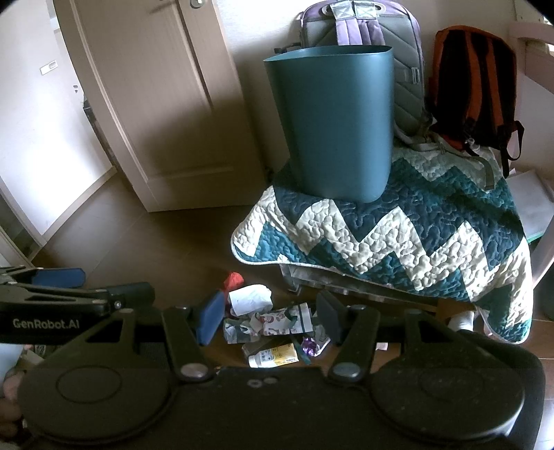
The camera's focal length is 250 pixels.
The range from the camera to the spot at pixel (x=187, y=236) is 117.2 centimetres.
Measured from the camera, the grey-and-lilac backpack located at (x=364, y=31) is 42.7 centimetres away.
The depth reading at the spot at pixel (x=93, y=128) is 182.2 centimetres.
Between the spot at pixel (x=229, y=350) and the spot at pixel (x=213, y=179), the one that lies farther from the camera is the spot at pixel (x=213, y=179).
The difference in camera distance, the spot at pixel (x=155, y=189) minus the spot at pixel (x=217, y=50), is 54.8 centimetres.
